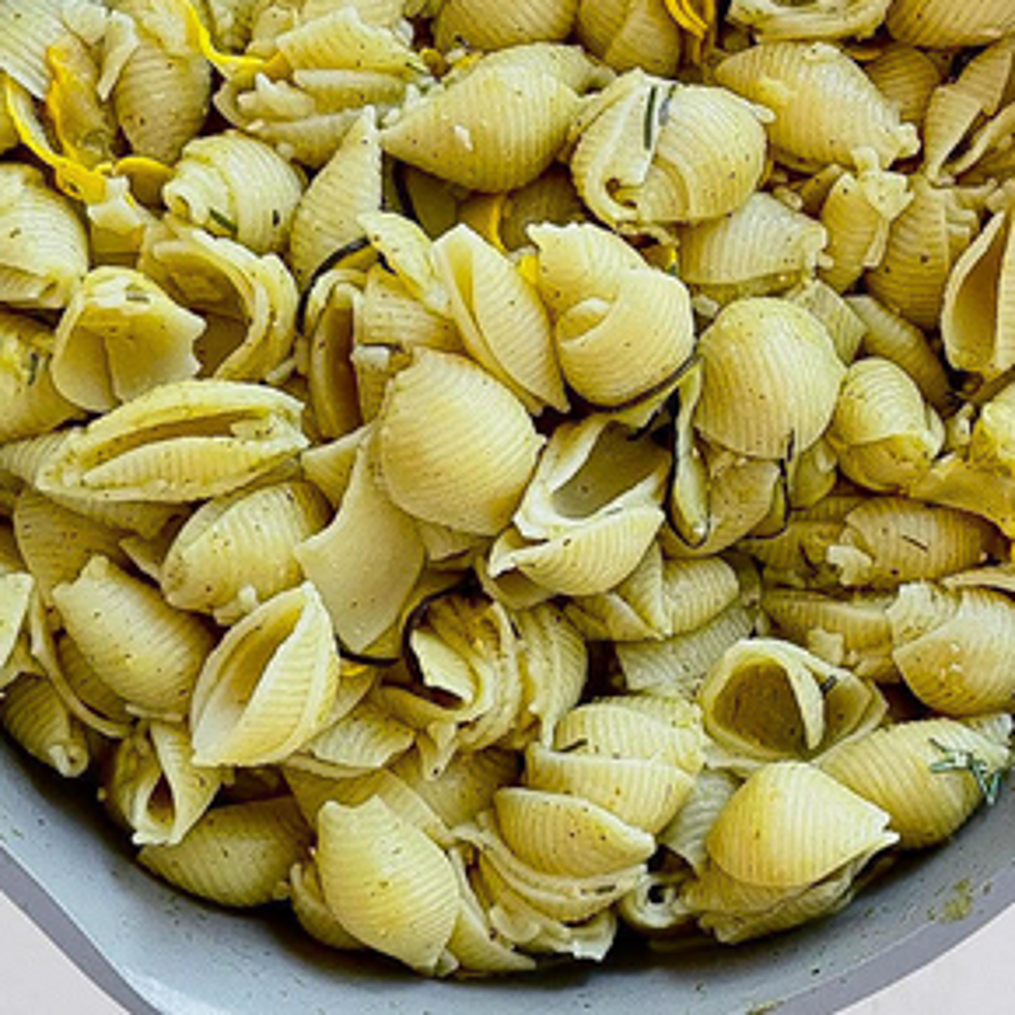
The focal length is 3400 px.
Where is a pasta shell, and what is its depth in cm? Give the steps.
Location: (176, 446)
Edge pixels: (36, 477), (299, 414)
Size in pixels = √((299 − 36)² + (477 − 414)²) = 270 px
Real size ≈ 4.4 cm
Depth = focal length × real size ÷ size in pixels = 3400 × 4.4 ÷ 270 = 55.4 cm
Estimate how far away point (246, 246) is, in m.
0.569
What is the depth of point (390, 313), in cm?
55.4
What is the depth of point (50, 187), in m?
0.573
